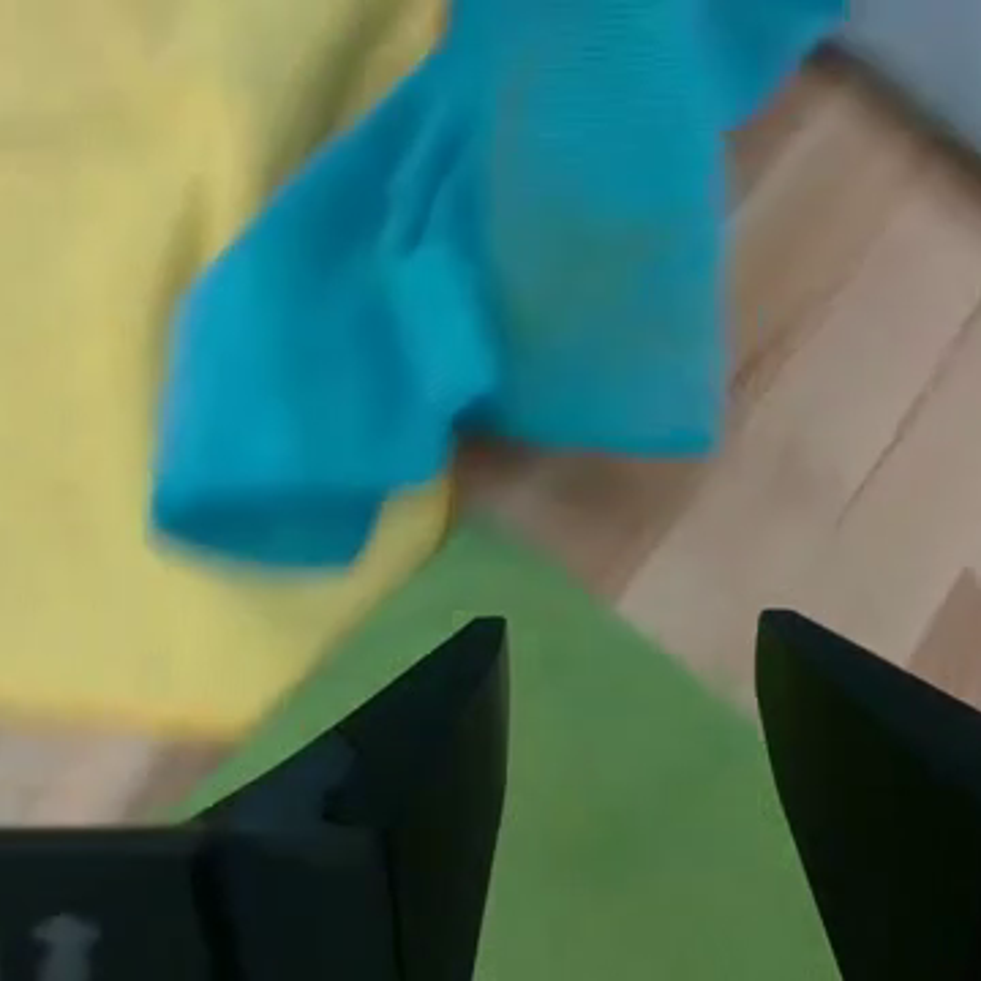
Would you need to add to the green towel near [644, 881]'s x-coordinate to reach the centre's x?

no

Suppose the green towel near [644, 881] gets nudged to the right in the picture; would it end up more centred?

no

